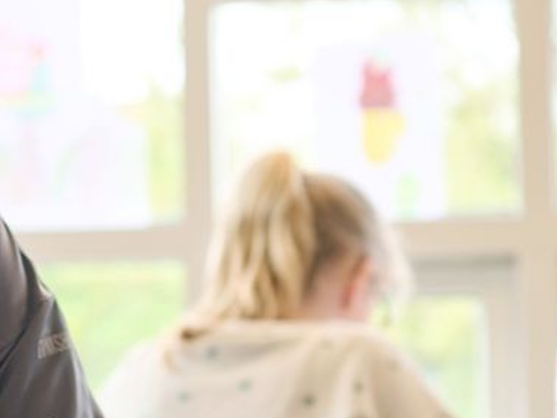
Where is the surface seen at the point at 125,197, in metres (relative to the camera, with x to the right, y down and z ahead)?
(-0.37, -0.03, 4.18)

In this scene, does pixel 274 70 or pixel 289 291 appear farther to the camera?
pixel 274 70

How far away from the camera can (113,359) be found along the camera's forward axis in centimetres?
418

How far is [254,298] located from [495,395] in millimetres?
1539

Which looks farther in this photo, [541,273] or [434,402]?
[541,273]

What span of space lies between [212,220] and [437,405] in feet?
5.43

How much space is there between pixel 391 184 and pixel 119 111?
67 cm

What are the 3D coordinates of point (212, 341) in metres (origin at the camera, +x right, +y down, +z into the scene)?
(-0.10, 0.19, 2.55)

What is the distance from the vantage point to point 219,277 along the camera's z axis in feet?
9.03

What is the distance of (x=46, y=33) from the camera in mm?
4213

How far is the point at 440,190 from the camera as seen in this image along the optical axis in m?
4.08

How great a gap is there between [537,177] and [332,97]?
0.50m

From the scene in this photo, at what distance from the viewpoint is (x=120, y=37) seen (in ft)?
13.7

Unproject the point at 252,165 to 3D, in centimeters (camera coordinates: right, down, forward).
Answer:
(-4, -7, 283)

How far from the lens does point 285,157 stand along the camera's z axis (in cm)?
283

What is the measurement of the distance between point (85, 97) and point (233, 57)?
0.37 m

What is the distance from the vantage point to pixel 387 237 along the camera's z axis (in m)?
2.82

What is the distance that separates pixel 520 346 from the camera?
160 inches

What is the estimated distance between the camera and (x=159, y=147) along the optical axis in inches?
164

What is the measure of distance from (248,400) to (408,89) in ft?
5.69

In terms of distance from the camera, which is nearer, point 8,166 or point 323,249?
point 323,249
